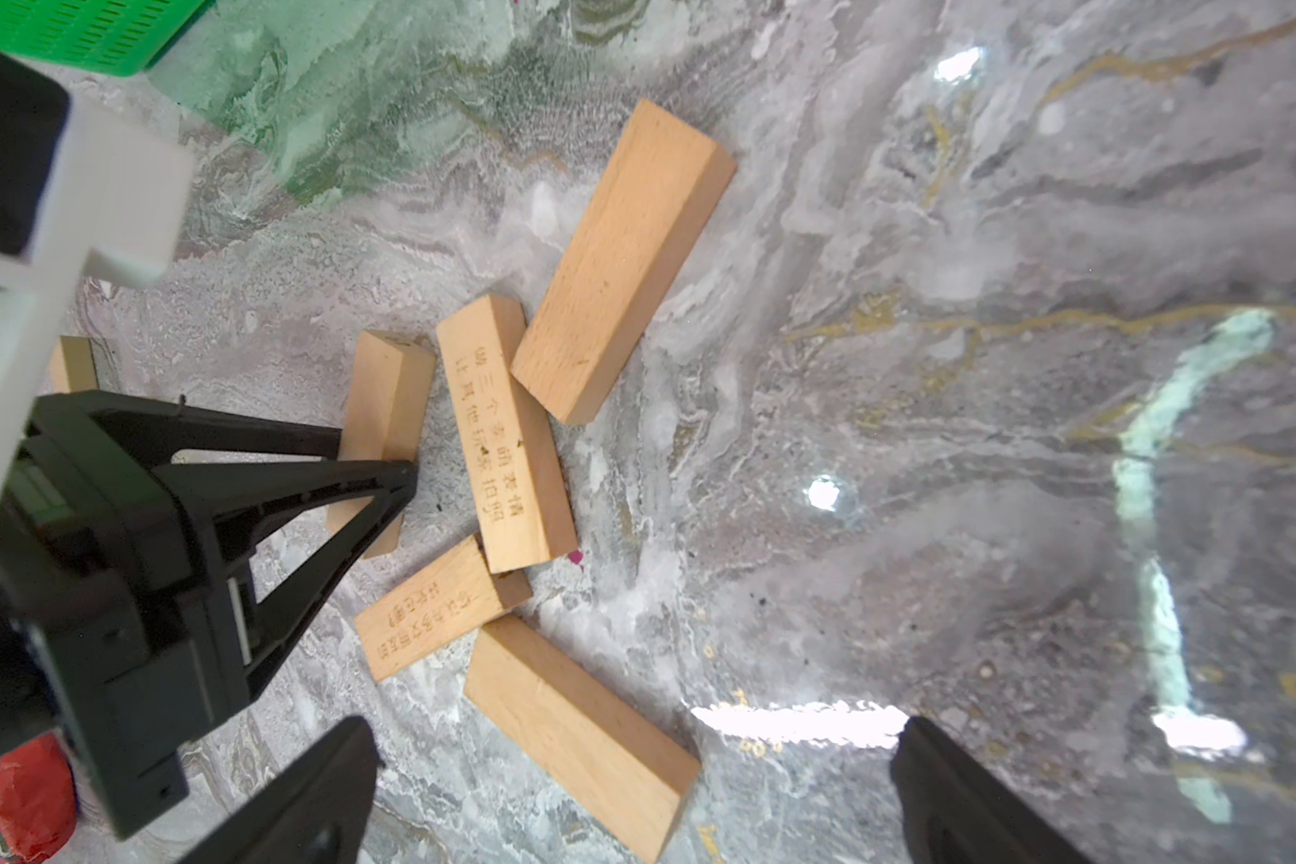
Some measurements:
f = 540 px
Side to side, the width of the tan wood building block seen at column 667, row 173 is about 2.8 cm.
